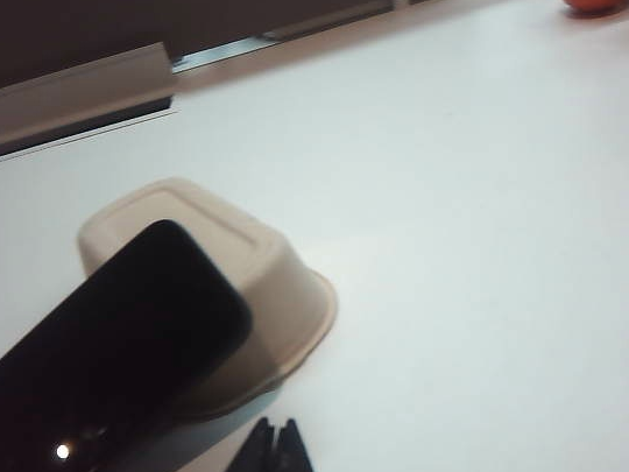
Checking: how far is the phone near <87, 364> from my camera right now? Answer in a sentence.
The camera is separated from the phone near <87, 364> by 9.4 inches.
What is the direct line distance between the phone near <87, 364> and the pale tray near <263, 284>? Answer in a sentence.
The actual distance between the phone near <87, 364> and the pale tray near <263, 284> is close to 3.3 inches.
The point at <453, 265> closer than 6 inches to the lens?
no
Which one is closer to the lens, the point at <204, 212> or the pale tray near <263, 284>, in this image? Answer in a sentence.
Out of the point at <204, 212> and the pale tray near <263, 284>, closest to the camera is the pale tray near <263, 284>.
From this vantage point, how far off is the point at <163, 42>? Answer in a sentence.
The point at <163, 42> lies at roughly 28.1 inches from the camera.
